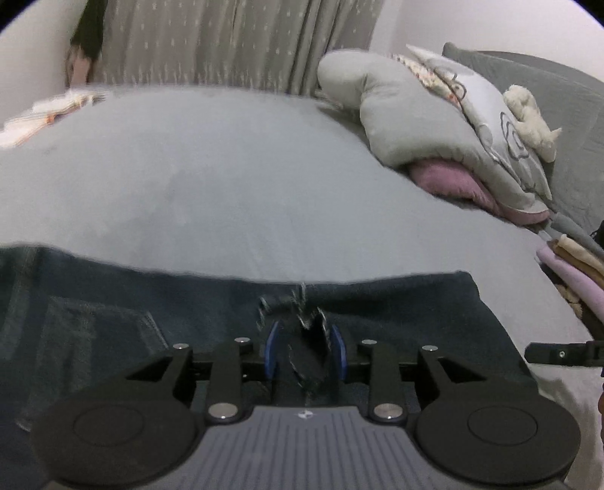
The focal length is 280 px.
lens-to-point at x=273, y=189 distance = 420 mm.
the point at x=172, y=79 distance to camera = 1724 mm.
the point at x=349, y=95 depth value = 832 mm.
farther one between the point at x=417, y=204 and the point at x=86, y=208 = The point at x=417, y=204.
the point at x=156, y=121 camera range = 590 mm.
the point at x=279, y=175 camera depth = 468 mm.
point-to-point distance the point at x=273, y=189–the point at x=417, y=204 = 288 mm.
